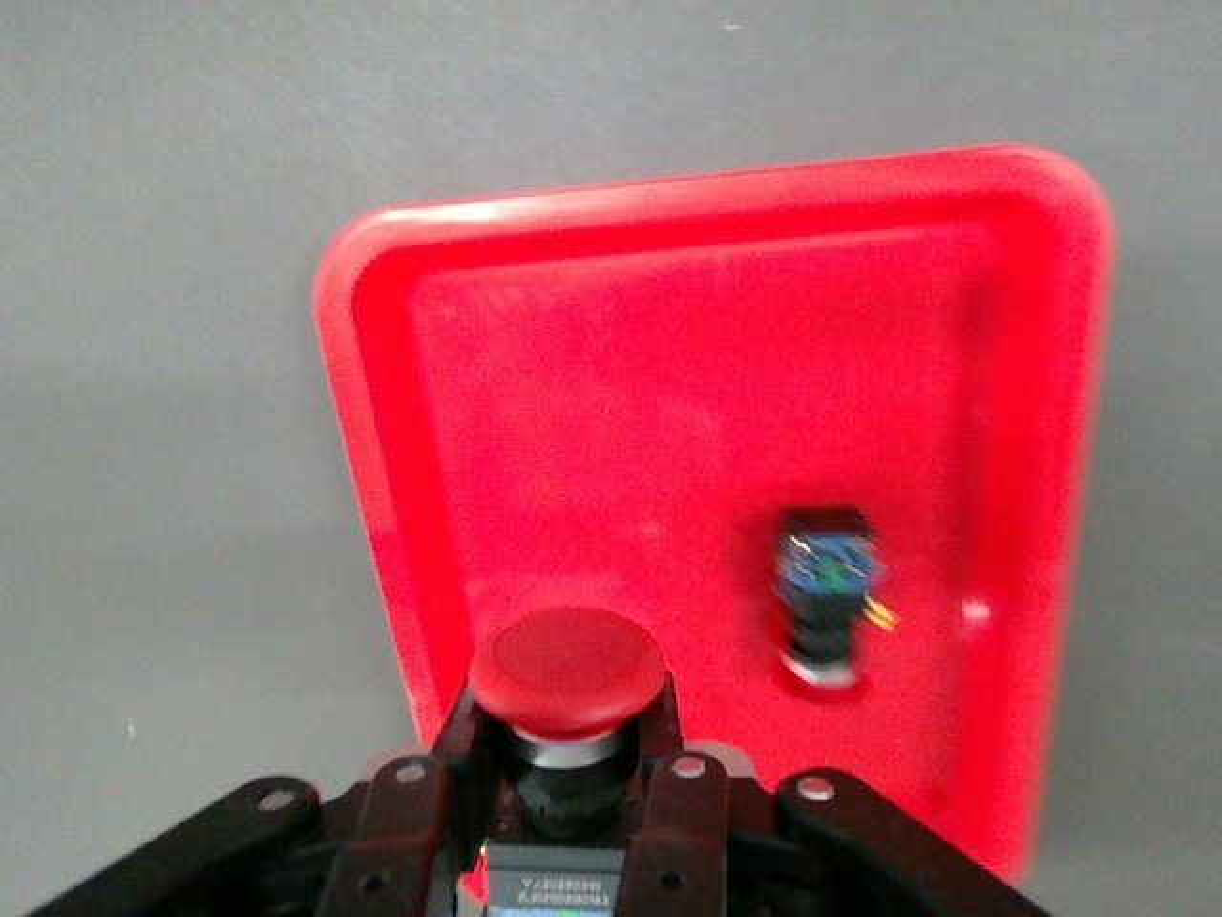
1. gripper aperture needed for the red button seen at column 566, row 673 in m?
0.039m
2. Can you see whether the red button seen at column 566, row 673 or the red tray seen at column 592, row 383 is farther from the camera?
the red tray
